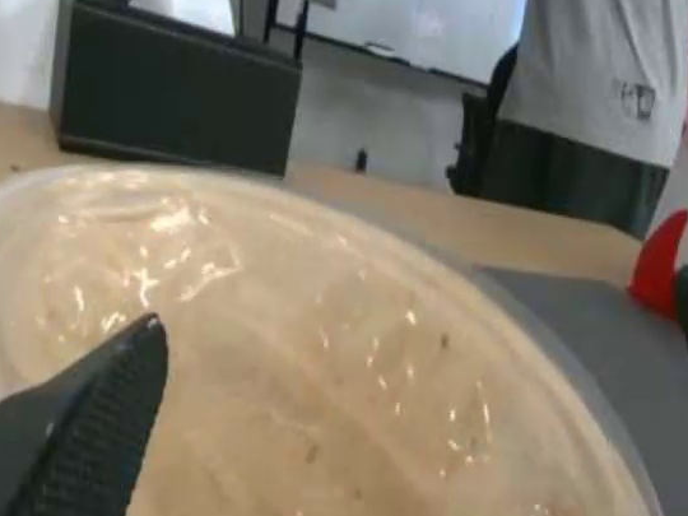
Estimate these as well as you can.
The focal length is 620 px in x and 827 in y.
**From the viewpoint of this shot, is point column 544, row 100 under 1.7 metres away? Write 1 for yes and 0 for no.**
1

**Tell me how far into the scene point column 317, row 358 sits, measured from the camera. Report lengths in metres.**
0.216 metres

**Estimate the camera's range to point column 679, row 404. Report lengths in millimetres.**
439 millimetres

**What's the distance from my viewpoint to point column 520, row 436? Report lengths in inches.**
7.0 inches

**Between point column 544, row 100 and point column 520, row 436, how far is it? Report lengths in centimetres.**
102.7 centimetres

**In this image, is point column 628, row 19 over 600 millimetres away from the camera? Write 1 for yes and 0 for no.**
1

